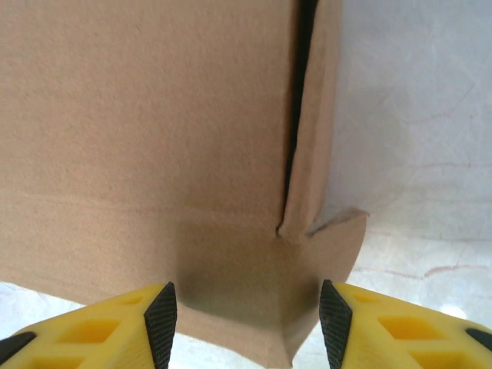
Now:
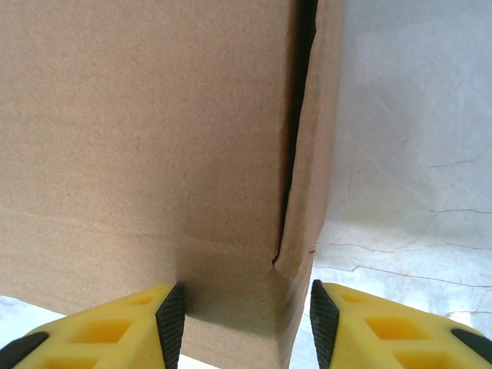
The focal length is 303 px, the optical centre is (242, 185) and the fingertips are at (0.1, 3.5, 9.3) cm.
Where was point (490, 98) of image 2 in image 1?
[461, 52]
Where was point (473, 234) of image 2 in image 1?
[451, 188]
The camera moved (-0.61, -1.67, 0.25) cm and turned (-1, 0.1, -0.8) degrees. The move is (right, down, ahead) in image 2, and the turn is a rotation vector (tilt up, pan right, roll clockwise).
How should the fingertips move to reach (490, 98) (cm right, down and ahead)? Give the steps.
Same point in image 1: (461, 52)
Lens distortion: small
Corrected for the turn = (461, 52) rotated by (1, -0.1, 0.8) degrees = (464, 49)
Disparity in y = 49 - 98 = -49 px
Pixels from centre = 49 - 185 = -136 px
Depth = (focal length * move down - pixels from centre * move ahead) / disparity = (303 * (-1.67) - (-136) * 0.25) / (-49) = (-506.01 - (-34)) / (-49) = -472.01 / (-49) = 9.6 cm
Right of the camera = (x - centre x) * depth / focal length = (490 - 242) * 9.6 / 303 = 7.9 cm
Down from the camera = (y - centre y) * depth / focal length = (98 - 185) * 9.6 / 303 = -2.8 cm
From the fingertips = (right, down, depth) - fingertips = (7.9, -2.8, 9.6) - (0.1, 3.5, 9.3) = (7.8, -6.3, 0.3) cm
Would the fingertips close on that exact spot? no
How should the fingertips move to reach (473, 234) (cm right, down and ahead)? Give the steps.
Same point in image 1: (451, 188)
Lens distortion: small
Corrected for the turn = (451, 188) rotated by (1, -0.1, 0.8) degrees = (450, 186)
Disparity in y = 186 - 234 = -48 px
Pixels from centre = 186 - 185 = 1 px
Depth = (focal length * move down - pixels from centre * move ahead) / disparity = (303 * (-1.67) - 1 * 0.25) / (-48) = (-506.01 - 0.25) / (-48) = -506.26 / (-48) = 10.5 cm
Right of the camera = (x - centre x) * depth / focal length = (473 - 242) * 10.5 / 303 = 8.0 cm
Down from the camera = (y - centre y) * depth / focal length = (234 - 185) * 10.5 / 303 = 1.7 cm
From the fingertips = (right, down, depth) - fingertips = (8.0, 1.7, 10.5) - (0.1, 3.5, 9.3) = (7.9, -1.8, 1.2) cm
Would the fingertips close on that exact spot? no
